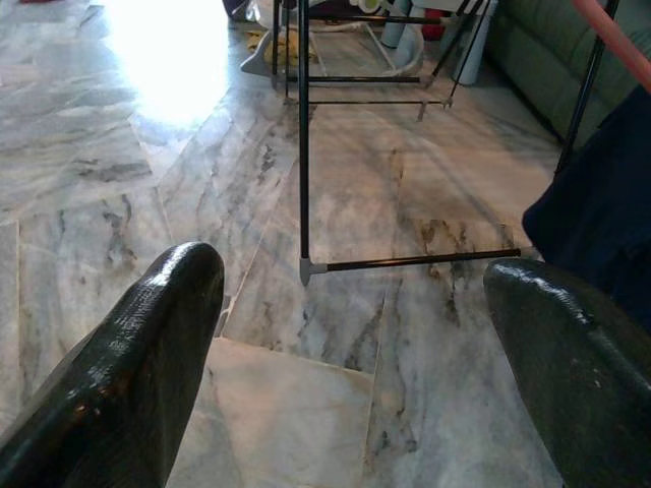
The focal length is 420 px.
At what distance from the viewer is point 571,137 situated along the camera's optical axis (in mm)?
771

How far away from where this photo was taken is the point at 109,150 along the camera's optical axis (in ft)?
3.491

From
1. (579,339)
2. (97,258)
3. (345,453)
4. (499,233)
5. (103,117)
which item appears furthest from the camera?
(103,117)

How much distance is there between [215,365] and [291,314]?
174mm

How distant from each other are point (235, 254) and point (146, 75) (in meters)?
0.772

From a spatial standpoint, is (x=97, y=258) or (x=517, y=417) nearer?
(x=517, y=417)

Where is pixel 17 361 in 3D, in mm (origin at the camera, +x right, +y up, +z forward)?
(-551, -204, 725)

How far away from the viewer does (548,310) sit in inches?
3.01

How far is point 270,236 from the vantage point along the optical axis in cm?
94.6

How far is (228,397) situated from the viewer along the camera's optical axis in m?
0.719

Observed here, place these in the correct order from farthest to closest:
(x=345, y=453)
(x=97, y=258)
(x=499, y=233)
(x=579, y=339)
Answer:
(x=499, y=233) > (x=97, y=258) > (x=345, y=453) > (x=579, y=339)

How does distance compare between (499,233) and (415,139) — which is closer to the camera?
(499,233)

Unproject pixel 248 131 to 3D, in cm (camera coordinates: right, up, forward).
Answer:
(-22.7, 32.8, 117.1)

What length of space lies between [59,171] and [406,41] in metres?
1.101

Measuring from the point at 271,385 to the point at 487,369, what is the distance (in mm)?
421

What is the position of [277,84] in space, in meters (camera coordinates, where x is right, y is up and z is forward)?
(-0.165, 0.523, 1.323)

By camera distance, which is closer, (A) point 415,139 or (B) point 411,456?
(B) point 411,456

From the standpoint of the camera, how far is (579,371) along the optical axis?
67mm

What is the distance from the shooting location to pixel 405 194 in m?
1.077

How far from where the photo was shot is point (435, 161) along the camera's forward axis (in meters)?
1.176

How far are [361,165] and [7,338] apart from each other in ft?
2.860

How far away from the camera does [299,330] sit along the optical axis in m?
0.811

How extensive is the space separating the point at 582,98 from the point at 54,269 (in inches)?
42.62
